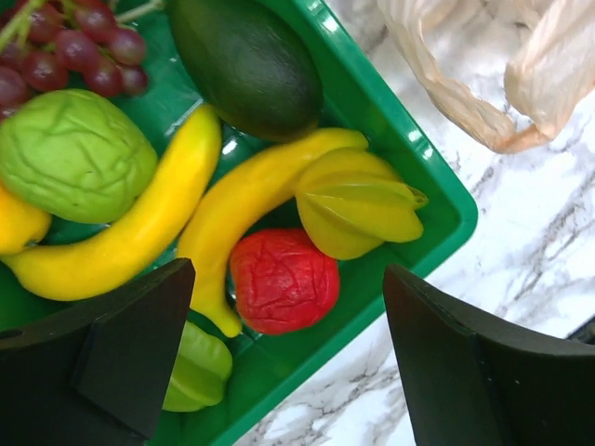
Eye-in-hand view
To place the plastic bag at x=550, y=72 at the yellow banana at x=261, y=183, which direction across the image would it travel, left or right?
left

quick one: in the image, would the yellow banana go down or up to get to the plastic bag at x=550, y=72?
up

Moving forward 14cm, would the gripper's fingertips go farther than the yellow banana?
yes

